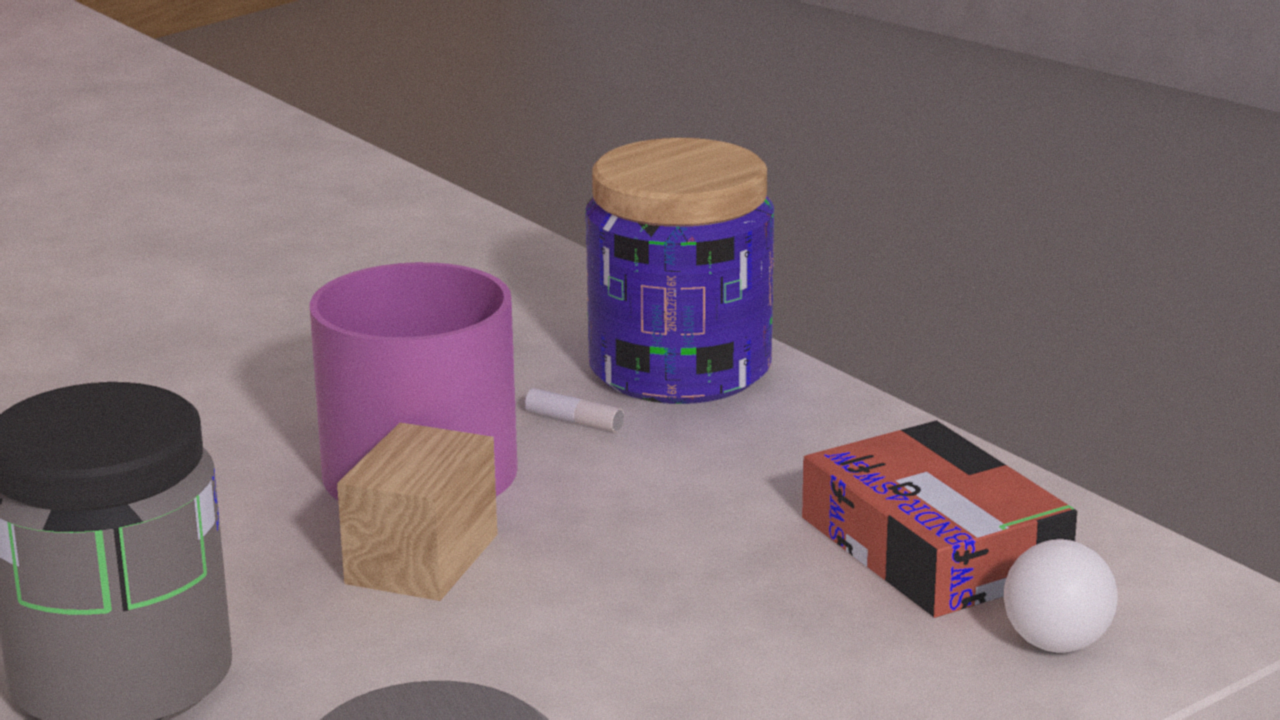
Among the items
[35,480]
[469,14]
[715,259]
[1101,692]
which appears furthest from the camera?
[469,14]

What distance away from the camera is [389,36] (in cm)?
400.7

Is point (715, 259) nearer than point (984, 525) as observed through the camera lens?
No

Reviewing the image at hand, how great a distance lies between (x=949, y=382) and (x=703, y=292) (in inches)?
68.39

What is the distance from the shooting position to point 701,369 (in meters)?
1.017

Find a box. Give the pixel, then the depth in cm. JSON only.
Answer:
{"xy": [931, 513], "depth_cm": 87.3}

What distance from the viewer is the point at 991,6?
12.782 ft

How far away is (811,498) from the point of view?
36.25 inches

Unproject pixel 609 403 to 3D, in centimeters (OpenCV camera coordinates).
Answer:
(-1.3, 1.9, 103.1)

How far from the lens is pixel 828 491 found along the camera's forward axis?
908mm

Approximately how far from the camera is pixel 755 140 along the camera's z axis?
3.492m

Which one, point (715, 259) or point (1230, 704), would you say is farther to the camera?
point (715, 259)

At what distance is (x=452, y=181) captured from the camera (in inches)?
131.60

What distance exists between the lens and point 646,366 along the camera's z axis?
3.341 feet

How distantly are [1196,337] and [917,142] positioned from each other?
2.517 feet

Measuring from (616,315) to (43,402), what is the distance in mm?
292

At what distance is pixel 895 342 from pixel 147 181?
1.623 metres

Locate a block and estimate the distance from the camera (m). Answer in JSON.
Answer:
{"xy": [418, 511], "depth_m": 0.862}

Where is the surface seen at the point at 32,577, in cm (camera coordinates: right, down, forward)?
(-19.9, 7.1, 76.9)
